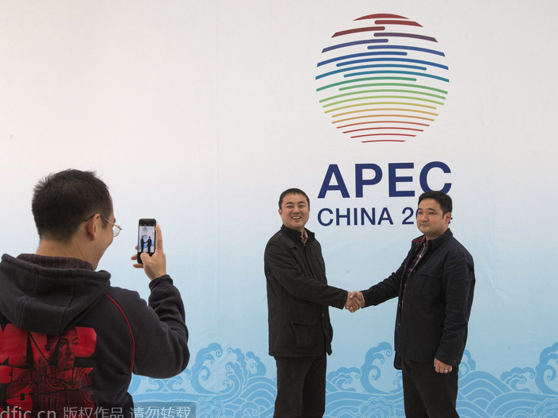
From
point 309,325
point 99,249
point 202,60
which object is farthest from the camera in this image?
point 202,60

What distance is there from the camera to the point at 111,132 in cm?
374

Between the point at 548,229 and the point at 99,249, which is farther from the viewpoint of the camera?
the point at 548,229

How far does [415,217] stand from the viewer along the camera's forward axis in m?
3.60

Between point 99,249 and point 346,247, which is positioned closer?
point 99,249

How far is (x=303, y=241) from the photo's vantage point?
11.0 feet

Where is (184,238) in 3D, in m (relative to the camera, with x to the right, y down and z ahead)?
(-0.66, 0.21, 3.71)

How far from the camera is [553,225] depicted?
11.8ft

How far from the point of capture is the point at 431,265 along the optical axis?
2.94 meters

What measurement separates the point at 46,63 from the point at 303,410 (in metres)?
2.95

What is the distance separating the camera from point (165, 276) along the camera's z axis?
4.84 ft

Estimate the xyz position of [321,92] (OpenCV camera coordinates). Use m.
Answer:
(0.30, -0.80, 3.69)

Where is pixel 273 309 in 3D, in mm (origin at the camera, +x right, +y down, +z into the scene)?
(-34, 611, 3244)

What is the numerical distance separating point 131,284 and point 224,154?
3.73 feet

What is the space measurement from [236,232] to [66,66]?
170cm

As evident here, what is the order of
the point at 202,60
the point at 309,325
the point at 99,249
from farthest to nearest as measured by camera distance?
the point at 202,60, the point at 309,325, the point at 99,249

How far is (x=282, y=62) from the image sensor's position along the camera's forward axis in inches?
146

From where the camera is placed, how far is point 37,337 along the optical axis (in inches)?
46.5

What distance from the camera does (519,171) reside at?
11.9ft

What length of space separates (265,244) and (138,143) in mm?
1147

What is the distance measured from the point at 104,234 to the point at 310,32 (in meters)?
2.74

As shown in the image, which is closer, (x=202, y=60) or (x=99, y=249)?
(x=99, y=249)

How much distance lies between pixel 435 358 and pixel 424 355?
6 cm
